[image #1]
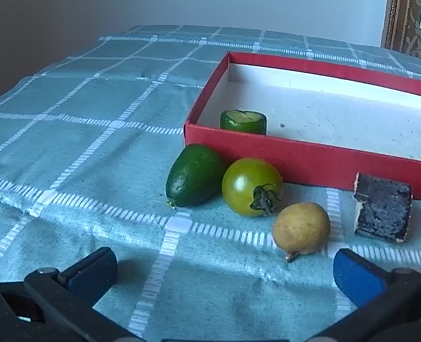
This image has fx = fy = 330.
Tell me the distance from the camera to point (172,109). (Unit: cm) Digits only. 30.4
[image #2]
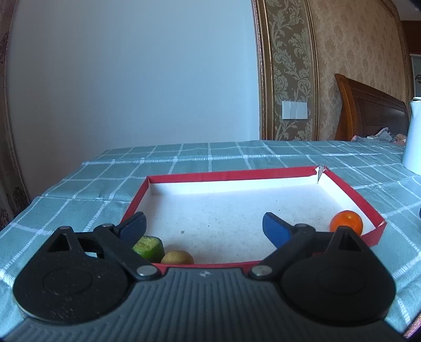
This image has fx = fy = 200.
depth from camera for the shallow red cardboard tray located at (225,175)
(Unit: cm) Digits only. 32.4
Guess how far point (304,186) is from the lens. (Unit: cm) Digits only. 31.9
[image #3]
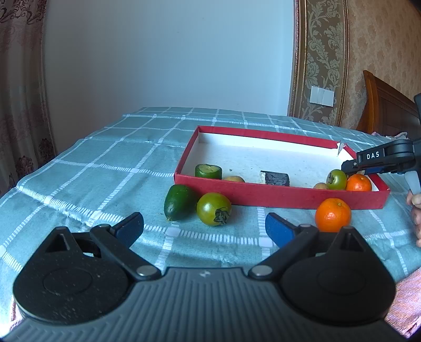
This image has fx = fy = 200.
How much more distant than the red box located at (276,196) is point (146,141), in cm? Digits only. 17.7
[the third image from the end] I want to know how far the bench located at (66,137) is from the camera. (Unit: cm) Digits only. 25.8
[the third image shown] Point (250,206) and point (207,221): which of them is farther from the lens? point (250,206)
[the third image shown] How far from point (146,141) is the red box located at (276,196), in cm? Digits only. 27.6
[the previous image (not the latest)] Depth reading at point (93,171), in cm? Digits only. 44.9
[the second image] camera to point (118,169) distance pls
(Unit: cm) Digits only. 46.0
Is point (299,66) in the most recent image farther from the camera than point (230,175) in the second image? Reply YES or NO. YES.
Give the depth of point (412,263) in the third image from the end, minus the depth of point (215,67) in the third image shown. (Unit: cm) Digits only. -64.4
